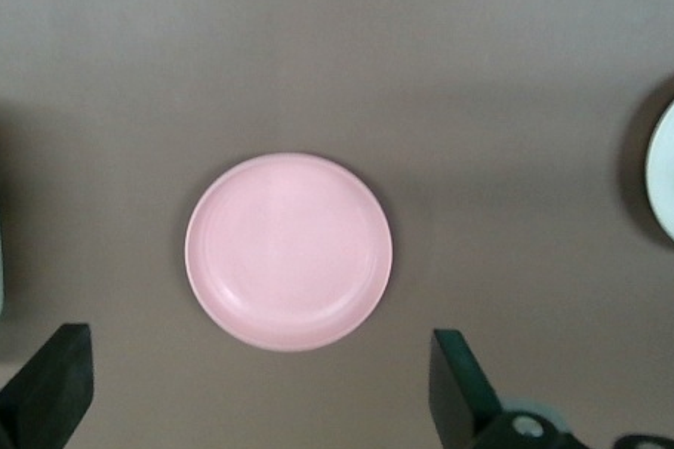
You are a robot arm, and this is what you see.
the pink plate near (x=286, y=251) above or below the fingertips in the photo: Above.
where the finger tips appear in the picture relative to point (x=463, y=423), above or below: Above.
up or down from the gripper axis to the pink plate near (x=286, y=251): Down.
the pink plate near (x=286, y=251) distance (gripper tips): 40.7 cm.
